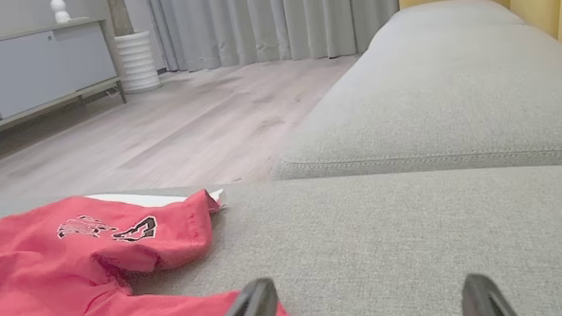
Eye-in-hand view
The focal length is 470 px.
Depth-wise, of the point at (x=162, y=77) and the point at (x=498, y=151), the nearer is the point at (x=498, y=151).
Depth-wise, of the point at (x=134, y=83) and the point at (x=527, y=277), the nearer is the point at (x=527, y=277).
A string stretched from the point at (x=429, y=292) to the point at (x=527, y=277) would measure 58 millimeters.
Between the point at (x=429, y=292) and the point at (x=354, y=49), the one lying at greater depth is the point at (x=354, y=49).
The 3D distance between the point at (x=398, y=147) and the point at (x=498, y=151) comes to 129 millimeters.
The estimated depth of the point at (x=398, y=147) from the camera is 622 millimeters.
